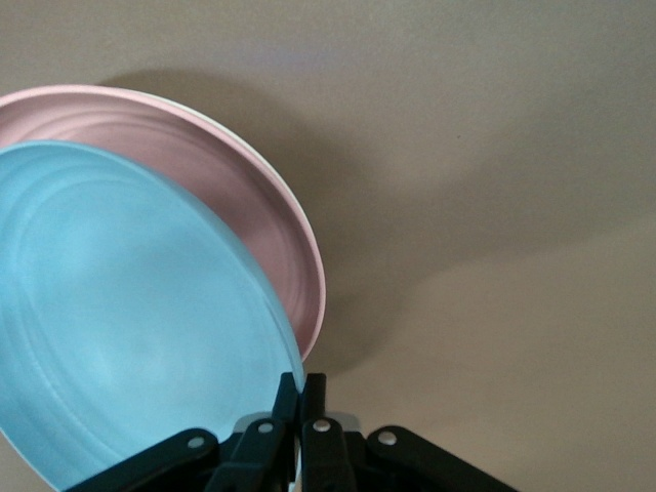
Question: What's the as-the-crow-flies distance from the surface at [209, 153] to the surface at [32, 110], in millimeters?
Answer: Roughly 74 millimeters in a straight line.

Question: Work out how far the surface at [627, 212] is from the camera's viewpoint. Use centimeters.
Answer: Somewhere near 22.2 centimeters.

